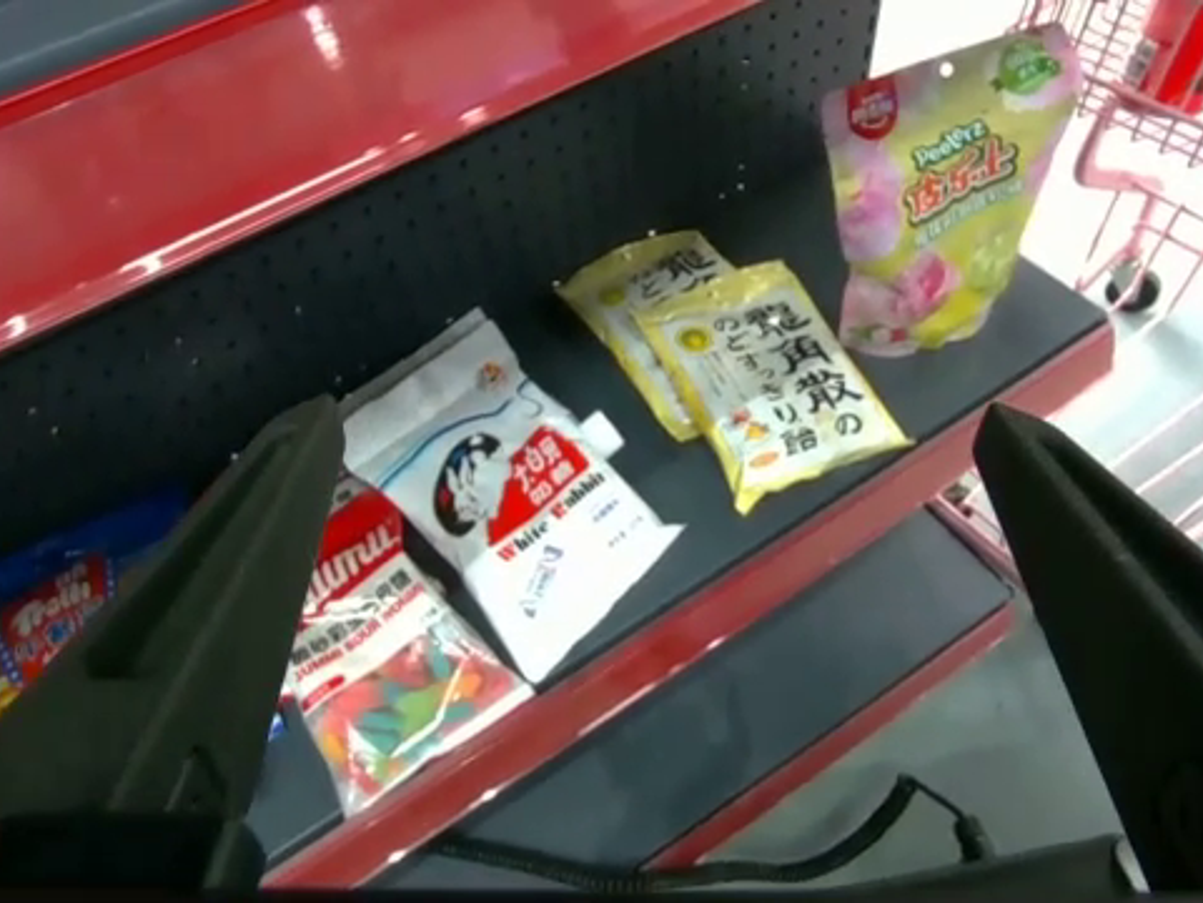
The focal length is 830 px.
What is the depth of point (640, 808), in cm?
84.3
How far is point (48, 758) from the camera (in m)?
0.07
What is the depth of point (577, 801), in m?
0.85
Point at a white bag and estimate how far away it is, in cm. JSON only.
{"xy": [527, 500], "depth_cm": 53.7}
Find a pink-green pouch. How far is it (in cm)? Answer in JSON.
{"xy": [933, 186], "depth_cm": 53.1}
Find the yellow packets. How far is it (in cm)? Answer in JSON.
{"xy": [780, 392], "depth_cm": 57.9}
